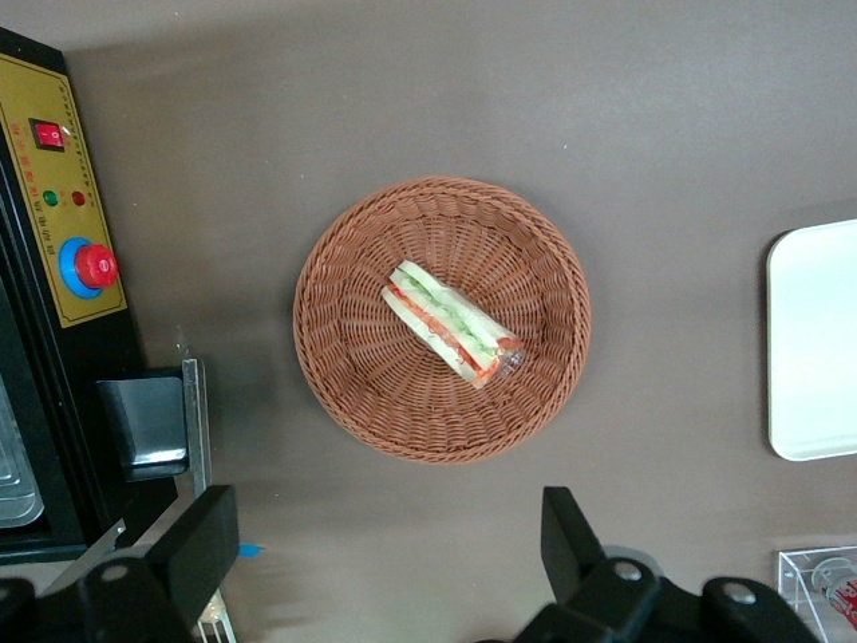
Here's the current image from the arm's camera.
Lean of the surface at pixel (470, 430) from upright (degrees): 35°
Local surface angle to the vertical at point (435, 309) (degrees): 49°
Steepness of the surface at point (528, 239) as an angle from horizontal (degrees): 64°
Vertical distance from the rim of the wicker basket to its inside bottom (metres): 0.044 m
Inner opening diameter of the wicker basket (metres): 0.275 m
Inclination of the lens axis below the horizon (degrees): 75°
